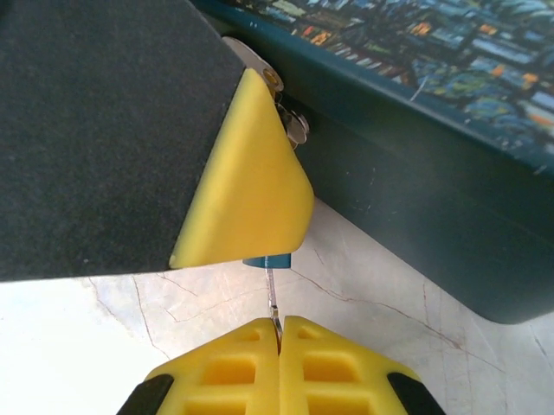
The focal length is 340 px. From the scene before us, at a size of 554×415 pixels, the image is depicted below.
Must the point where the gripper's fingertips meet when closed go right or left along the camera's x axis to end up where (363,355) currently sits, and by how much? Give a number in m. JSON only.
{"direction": "right", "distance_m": 0.017}

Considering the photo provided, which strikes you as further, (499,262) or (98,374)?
(98,374)

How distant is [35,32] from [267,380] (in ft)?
0.202

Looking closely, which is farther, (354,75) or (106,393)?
(106,393)

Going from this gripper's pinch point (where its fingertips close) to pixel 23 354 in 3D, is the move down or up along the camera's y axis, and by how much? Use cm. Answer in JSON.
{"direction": "down", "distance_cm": 2.4}

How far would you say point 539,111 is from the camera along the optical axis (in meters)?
0.049

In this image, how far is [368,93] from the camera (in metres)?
0.060

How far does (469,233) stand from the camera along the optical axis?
0.241 ft

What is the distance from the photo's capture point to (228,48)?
2.12 inches

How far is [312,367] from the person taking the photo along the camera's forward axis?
7.2 centimetres

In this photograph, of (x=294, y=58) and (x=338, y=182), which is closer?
(x=294, y=58)

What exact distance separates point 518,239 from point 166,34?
0.070 meters

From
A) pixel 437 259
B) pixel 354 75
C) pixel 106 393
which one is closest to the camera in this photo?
pixel 354 75

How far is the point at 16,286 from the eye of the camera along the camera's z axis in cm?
15.1

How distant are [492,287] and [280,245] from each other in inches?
2.18

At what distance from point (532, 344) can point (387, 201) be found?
2.63 inches

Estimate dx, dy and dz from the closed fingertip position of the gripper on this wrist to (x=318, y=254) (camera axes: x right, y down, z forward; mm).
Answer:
(16, -18, 36)

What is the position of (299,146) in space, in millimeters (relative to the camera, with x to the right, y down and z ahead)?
(8, -19, 103)

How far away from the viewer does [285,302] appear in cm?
12.4

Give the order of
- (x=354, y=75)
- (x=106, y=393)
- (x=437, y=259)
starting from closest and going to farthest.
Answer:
(x=354, y=75)
(x=437, y=259)
(x=106, y=393)

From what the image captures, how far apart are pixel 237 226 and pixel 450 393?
0.091m

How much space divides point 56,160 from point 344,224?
10.5 centimetres

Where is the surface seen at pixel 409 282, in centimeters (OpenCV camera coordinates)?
(4.8, 2.6, 11.8)

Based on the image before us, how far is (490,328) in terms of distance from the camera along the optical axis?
107 millimetres

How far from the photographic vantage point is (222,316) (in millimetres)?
126

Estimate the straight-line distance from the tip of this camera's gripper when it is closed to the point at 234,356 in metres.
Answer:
0.024

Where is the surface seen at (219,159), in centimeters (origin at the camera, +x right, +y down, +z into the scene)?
(-0.8, -0.8, 5.4)
